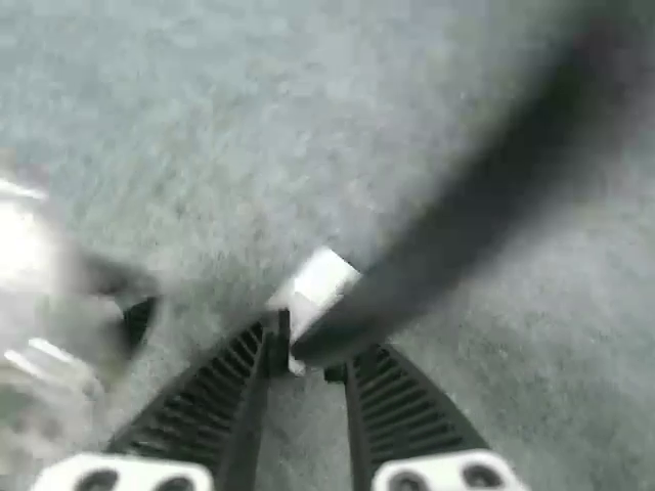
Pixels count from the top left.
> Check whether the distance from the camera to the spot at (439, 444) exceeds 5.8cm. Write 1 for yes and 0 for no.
1
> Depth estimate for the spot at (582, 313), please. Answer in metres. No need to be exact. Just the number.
0.20
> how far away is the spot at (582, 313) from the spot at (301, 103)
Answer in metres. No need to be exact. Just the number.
0.17
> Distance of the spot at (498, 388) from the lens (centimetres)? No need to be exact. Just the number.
20
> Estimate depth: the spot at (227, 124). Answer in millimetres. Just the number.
253
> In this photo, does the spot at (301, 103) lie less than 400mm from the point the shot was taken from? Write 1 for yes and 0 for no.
1
